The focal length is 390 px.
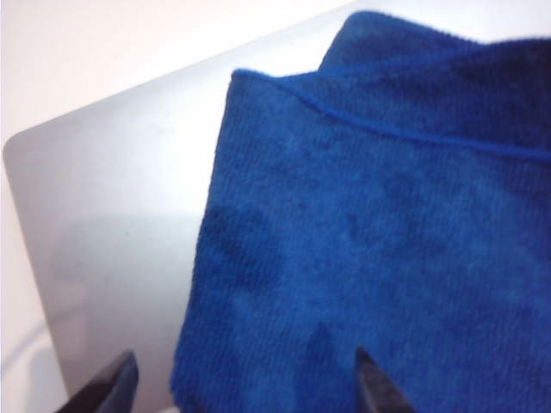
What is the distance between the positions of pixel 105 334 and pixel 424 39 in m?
0.16

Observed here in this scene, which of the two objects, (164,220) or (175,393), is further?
(164,220)

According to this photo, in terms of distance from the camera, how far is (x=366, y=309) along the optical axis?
131 mm

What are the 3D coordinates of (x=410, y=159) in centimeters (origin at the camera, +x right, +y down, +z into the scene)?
(4.5, -1.7, 13.8)

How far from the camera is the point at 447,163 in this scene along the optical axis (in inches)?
5.37

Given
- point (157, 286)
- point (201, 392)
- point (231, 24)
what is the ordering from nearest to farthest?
point (201, 392) → point (157, 286) → point (231, 24)

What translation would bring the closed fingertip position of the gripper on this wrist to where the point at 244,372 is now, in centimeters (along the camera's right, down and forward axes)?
(-0.3, 1.4, 2.9)

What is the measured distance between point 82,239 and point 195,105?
0.07 metres

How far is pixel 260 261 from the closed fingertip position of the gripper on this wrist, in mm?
40

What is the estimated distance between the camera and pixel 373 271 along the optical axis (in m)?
0.13

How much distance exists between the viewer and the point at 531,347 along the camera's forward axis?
12.1cm

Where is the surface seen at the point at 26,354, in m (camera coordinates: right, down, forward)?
(-0.112, 0.064, 0.170)

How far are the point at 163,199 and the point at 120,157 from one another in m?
0.03

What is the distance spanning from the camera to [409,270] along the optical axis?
0.13 metres

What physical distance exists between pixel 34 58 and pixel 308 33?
142mm

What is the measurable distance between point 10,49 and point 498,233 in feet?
0.80

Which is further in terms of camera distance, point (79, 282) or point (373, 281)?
point (79, 282)

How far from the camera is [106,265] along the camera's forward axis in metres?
0.15

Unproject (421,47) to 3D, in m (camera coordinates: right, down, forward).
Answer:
(0.051, -0.059, 0.145)

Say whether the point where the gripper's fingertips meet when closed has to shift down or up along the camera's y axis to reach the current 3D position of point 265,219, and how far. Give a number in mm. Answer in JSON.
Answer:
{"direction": "up", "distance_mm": 34}

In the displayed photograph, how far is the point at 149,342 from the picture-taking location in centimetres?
14.9

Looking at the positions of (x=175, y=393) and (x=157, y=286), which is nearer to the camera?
(x=175, y=393)

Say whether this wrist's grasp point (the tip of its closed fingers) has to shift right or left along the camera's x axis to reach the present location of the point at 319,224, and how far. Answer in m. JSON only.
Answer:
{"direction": "right", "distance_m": 0.022}

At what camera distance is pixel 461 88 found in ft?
0.46

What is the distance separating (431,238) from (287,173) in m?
0.05

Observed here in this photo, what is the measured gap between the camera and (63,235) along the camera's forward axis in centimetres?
15.9

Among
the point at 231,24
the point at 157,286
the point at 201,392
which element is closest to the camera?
the point at 201,392
